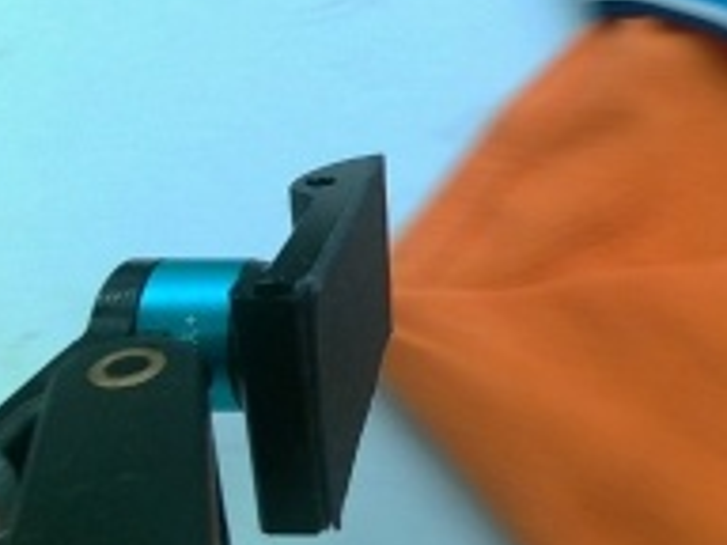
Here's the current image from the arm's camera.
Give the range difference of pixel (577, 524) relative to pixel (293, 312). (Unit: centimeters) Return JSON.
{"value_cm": 6.7}
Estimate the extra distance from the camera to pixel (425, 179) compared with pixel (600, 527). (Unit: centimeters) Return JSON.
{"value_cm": 4.4}
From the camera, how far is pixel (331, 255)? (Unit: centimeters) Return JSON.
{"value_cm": 8.5}
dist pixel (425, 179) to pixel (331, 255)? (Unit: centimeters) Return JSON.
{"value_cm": 10.6}
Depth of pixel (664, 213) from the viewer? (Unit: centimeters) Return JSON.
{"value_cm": 17.3}
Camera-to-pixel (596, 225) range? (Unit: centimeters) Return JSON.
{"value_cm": 17.3}
